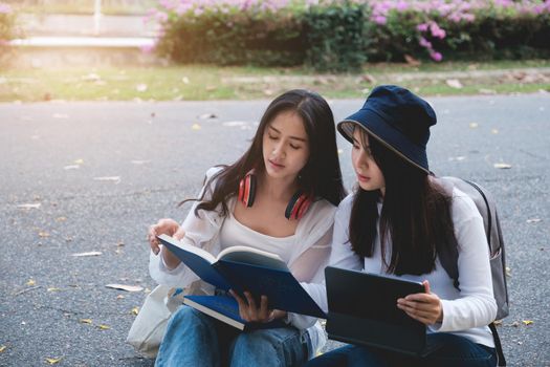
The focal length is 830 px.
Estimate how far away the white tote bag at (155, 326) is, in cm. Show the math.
Edge pixels: (178, 288), (144, 357)
Real size: about 27.8 cm
Size in the image = sqrt((178 - 144)^2 + (357 - 288)^2) = 77 px
Distance from the camera = focal length * real size / size in the image = 830 * 27.8 / 77 = 299.7 cm
